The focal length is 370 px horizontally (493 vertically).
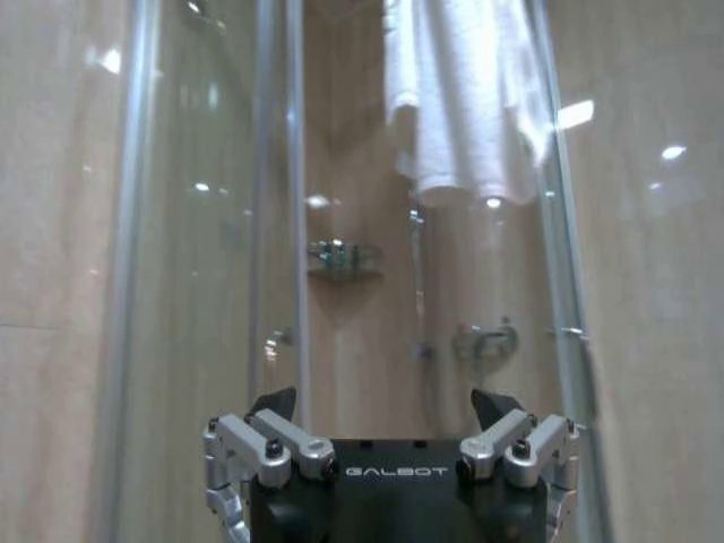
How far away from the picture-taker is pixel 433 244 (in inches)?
50.69

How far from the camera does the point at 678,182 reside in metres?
0.989

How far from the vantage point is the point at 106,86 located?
783mm

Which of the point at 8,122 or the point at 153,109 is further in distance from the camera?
the point at 153,109

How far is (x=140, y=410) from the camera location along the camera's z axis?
717mm

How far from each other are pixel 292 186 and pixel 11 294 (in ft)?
1.600

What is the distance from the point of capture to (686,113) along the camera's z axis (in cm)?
100.5

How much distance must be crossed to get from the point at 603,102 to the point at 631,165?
6.65 inches

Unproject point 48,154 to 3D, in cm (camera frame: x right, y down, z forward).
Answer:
(-59.6, -16.4, 67.2)

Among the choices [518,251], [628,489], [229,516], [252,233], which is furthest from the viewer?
[518,251]

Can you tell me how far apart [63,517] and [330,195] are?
1.109 m

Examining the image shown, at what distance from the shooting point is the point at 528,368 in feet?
3.578

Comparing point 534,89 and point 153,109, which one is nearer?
point 534,89

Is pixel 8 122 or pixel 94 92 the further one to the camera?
pixel 94 92

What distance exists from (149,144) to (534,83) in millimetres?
763

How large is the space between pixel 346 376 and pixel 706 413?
3.317 ft

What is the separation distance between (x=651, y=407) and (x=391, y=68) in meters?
0.902

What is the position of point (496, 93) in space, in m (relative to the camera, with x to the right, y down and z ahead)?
(0.159, -0.173, 0.475)

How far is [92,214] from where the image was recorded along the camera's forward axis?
2.376ft

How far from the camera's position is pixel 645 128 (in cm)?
104.4

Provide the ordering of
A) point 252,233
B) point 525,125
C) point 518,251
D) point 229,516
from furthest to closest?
point 518,251 → point 252,233 → point 525,125 → point 229,516

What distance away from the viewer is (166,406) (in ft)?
2.298

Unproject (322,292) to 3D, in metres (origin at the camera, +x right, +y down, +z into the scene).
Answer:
(-0.183, 0.051, 1.393)
